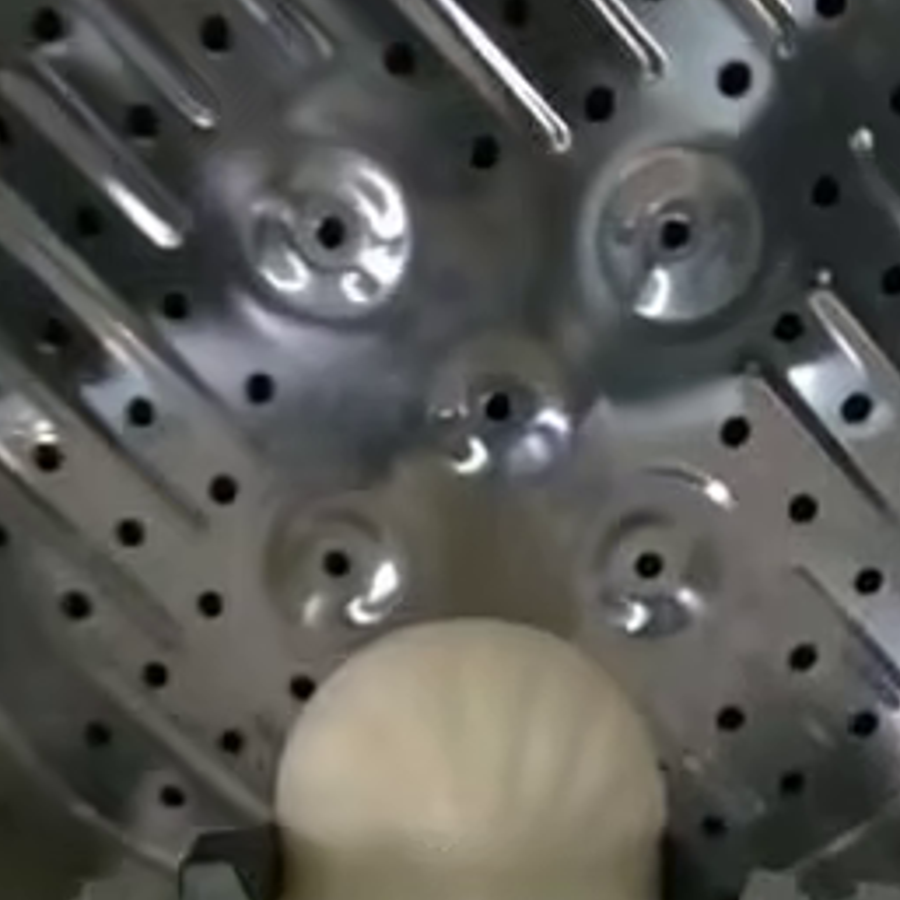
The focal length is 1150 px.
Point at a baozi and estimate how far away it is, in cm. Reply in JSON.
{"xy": [467, 789], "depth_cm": 21.6}
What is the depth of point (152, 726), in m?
0.282
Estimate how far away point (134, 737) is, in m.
0.283
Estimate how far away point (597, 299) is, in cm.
24.5
